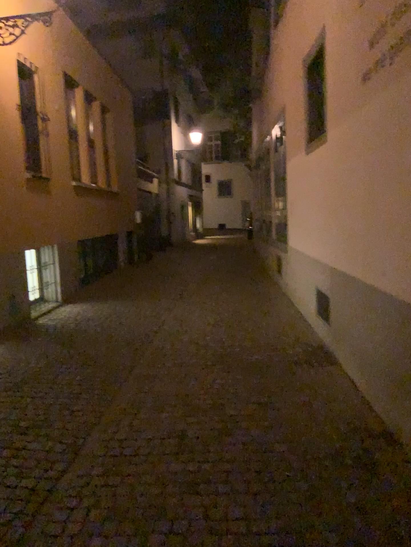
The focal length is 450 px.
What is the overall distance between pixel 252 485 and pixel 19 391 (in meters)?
2.42

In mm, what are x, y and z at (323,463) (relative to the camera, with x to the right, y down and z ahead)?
(695, 1150, 2652)

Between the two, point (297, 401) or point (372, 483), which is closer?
point (372, 483)

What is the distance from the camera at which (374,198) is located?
3201 mm

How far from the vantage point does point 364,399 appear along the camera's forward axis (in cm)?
350

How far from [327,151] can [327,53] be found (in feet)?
3.02

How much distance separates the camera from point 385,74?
9.50 feet

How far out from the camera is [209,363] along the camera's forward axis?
461cm

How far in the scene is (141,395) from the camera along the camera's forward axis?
153 inches

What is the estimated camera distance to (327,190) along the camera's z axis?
462cm

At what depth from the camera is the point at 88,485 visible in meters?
2.62

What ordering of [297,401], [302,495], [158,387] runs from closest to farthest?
[302,495], [297,401], [158,387]

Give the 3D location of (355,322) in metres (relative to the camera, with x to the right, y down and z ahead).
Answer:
(1.30, 0.48, 3.90)

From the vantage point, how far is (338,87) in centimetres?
400

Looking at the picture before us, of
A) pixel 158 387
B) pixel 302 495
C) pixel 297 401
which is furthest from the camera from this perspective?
pixel 158 387

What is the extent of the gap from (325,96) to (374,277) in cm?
209

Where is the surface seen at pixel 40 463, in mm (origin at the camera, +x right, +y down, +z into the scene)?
(-1036, 1242, 2865)

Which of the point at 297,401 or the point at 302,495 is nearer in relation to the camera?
the point at 302,495

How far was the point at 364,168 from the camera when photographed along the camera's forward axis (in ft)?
11.3

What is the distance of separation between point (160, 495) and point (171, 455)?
0.40m

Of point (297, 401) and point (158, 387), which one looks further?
point (158, 387)

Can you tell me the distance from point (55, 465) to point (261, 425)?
1.38m

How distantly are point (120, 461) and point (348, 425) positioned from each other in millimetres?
1544
